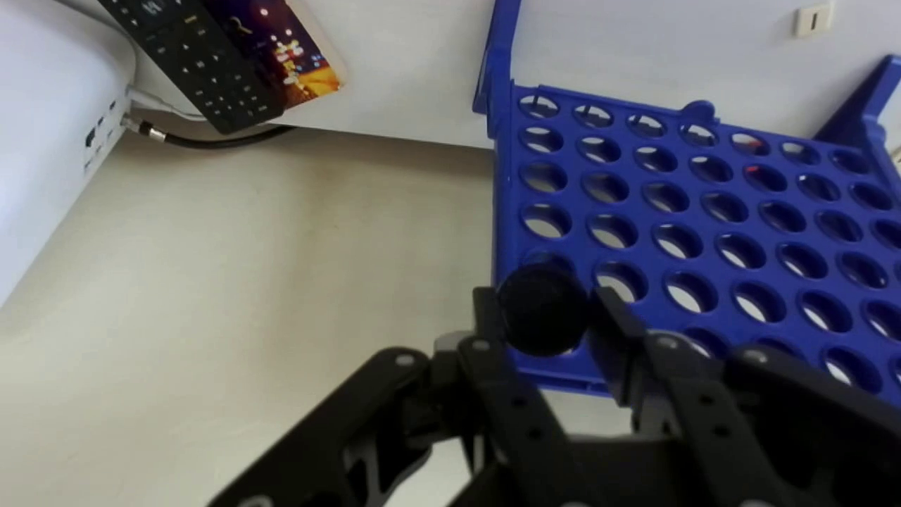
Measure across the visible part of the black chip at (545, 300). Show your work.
Physical size ≈ 2.9 cm
Endpoints: (536, 263), (558, 354)
Size in pixels = √((558 − 536)² + (354 − 263)²) = 94 px
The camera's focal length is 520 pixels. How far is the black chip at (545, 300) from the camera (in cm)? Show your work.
Distance = focal length × physical size / size in pixels = 520 × 2.9 / 94 = 16.0 cm
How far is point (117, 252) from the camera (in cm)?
38.2
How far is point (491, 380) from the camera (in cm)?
10.7
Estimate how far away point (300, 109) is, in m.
0.411
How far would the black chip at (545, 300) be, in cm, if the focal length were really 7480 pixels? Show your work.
Distance = focal length × physical size / size in pixels = 7480 × 2.9 / 94 = 230.8 cm
